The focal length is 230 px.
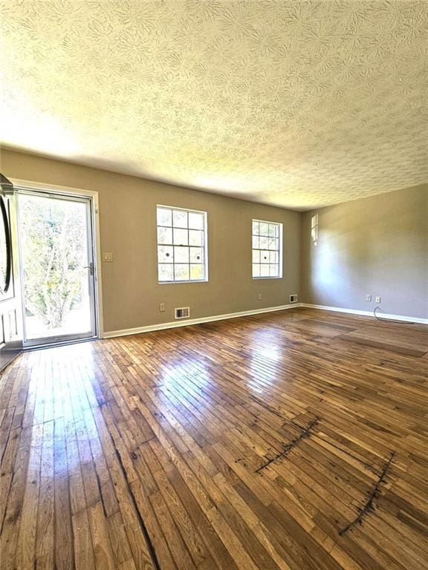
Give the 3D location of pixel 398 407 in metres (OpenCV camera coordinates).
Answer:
(1.39, 0.92, 1.72)

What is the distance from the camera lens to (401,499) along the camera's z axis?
1024 mm

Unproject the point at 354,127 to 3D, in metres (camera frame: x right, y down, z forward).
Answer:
(1.48, -1.66, 2.41)

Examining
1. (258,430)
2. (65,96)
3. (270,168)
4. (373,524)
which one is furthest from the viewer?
(270,168)

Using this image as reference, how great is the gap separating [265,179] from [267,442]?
3759mm

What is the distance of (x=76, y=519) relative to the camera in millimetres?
955

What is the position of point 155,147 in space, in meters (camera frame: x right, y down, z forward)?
(-0.72, -1.70, 2.83)

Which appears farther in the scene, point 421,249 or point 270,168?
point 421,249

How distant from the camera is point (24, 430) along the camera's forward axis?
153 cm

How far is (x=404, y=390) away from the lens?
77.7 inches

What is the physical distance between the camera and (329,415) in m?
1.63

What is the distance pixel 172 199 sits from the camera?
13.6ft

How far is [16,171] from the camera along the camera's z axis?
2926 millimetres

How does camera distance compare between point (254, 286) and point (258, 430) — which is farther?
point (254, 286)

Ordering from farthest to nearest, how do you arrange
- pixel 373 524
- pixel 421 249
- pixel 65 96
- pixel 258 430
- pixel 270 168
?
pixel 421 249 > pixel 270 168 > pixel 65 96 > pixel 258 430 > pixel 373 524

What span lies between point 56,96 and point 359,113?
8.99 feet

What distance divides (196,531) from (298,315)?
4.80m

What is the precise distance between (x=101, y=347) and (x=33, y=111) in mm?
2688

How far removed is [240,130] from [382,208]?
3.98 m

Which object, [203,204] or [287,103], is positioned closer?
[287,103]

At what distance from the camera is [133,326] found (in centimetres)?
382

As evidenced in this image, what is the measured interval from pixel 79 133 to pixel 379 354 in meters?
4.33

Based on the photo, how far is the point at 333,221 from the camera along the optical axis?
5590mm
